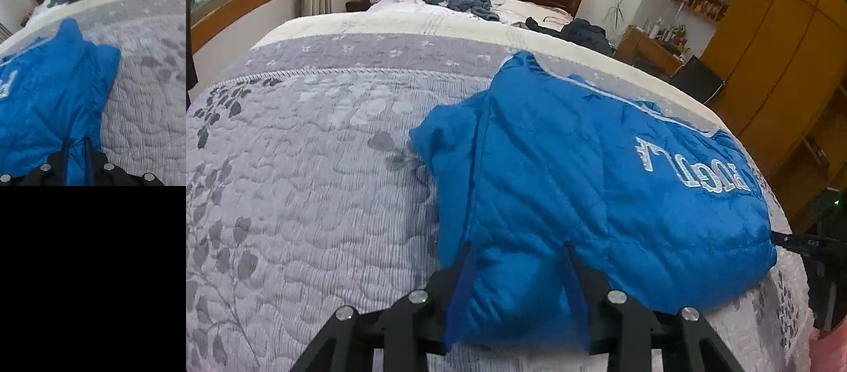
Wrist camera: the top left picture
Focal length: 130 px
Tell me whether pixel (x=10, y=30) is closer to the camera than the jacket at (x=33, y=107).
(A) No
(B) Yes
(A)
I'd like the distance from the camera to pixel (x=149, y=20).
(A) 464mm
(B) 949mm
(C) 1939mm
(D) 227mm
(D)
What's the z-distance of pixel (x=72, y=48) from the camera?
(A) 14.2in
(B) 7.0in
(B)
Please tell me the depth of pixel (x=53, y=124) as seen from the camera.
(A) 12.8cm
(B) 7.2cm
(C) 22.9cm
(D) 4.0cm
(A)
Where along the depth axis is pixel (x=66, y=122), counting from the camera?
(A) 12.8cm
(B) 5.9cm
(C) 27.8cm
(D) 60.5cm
(A)
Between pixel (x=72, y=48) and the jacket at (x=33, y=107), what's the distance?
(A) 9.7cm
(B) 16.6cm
(A)
